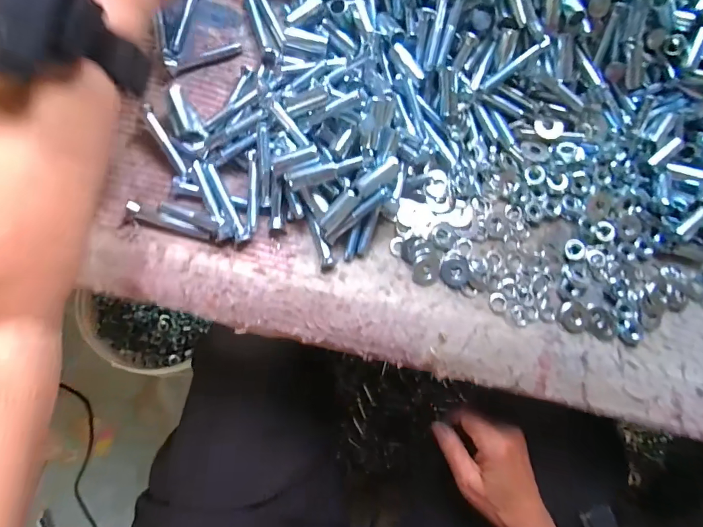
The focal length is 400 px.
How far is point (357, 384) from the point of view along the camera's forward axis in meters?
0.74

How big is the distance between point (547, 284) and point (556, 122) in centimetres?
13.2

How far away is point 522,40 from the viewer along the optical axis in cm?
29.8

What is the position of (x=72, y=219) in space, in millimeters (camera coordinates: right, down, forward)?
(-147, -23, 230)

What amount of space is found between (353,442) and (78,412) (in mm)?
486

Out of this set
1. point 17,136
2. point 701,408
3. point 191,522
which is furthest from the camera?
point 191,522

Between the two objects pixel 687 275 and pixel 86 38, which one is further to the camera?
pixel 687 275

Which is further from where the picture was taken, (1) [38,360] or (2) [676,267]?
(2) [676,267]

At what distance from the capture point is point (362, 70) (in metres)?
0.32

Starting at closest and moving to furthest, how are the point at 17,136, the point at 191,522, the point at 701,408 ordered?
the point at 17,136, the point at 701,408, the point at 191,522

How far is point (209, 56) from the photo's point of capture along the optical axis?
32.7 cm

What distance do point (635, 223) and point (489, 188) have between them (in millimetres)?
128

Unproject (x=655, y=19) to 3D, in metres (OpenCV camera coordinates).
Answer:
(0.228, -0.183, 0.280)

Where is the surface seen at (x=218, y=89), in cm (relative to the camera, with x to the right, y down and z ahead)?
(-10.3, -13.8, 33.1)

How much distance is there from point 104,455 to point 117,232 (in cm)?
64.9

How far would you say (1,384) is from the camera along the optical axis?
19.0 centimetres

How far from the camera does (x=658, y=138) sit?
0.998 ft

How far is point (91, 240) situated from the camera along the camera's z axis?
0.30m

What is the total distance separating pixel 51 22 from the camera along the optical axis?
0.20m

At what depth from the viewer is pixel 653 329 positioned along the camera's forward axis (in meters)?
0.30

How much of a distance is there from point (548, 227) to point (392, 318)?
152 millimetres

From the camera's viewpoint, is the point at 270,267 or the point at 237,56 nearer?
the point at 270,267

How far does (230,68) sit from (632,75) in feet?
1.04
